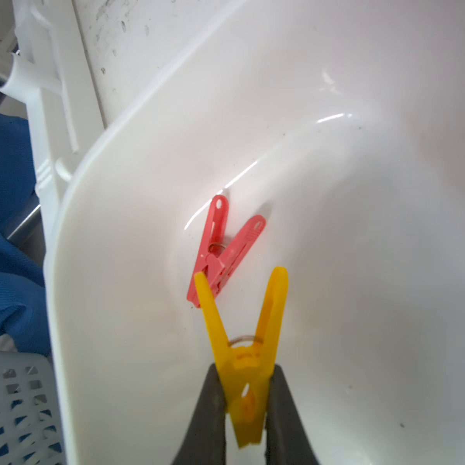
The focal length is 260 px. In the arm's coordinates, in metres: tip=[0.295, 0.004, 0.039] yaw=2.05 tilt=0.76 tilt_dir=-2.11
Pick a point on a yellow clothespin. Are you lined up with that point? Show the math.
Yellow clothespin: pixel (245, 353)
Going straight down, the gripper lands at: (280, 355)
Error right in the picture ≈ 0.003 m
Error up in the picture ≈ 0.011 m
Picture right, in the arm's axes = (cos(yaw), sin(yaw)) = (cos(2.05), sin(2.05)) = (-0.461, 0.887)
Picture up, in the arm's axes = (-sin(yaw), cos(yaw)) = (-0.887, -0.461)
Move = error right × picture right + error up × picture up = 0.003 × (-0.461, 0.887) + 0.011 × (-0.887, -0.461) = (-0.011, -0.002) m
Goal = tip + move = (0.295, 0.004) + (-0.011, -0.002) = (0.284, 0.002) m
Distance to move = √((-0.011)² + (-0.002)²) = 0.011 m
Lined up (within 0.02 m)? 0.011 < 0.02, so yes
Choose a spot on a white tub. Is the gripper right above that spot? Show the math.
White tub: pixel (416, 181)
Going straight down, the gripper lands at: (280, 355)
Error right in the picture ≈ 0.061 m
Error up in the picture ≈ 0.071 m
Picture right, in the arm's axes = (cos(yaw), sin(yaw)) = (cos(2.05), sin(2.05)) = (-0.461, 0.887)
Picture up, in the arm's axes = (-sin(yaw), cos(yaw)) = (-0.887, -0.461)
Move = error right × picture right + error up × picture up = 0.061 × (-0.461, 0.887) + 0.071 × (-0.887, -0.461) = (-0.091, 0.021) m
Goal = tip + move = (0.295, 0.004) + (-0.091, 0.021) = (0.204, 0.025) m
Distance to move = √((-0.091)² + 0.021²) = 0.093 m
Lined up (within 0.02 m)? 0.093 ≥ 0.02, so no
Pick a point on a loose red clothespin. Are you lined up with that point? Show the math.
Loose red clothespin: pixel (223, 249)
Going straight down, the gripper lands at: (280, 355)
Error right in the picture ≈ -0.030 m
Error up in the picture ≈ 0.048 m
Picture right, in the arm's axes = (cos(yaw), sin(yaw)) = (cos(2.05), sin(2.05)) = (-0.461, 0.887)
Picture up, in the arm's axes = (-sin(yaw), cos(yaw)) = (-0.887, -0.461)
Move = error right × picture right + error up × picture up = -0.030 × (-0.461, 0.887) + 0.048 × (-0.887, -0.461) = (-0.029, -0.049) m
Goal = tip + move = (0.295, 0.004) + (-0.029, -0.049) = (0.266, -0.045) m
Distance to move = √((-0.029)² + (-0.049)²) = 0.057 m
Lined up (within 0.02 m)? 0.057 ≥ 0.02, so no
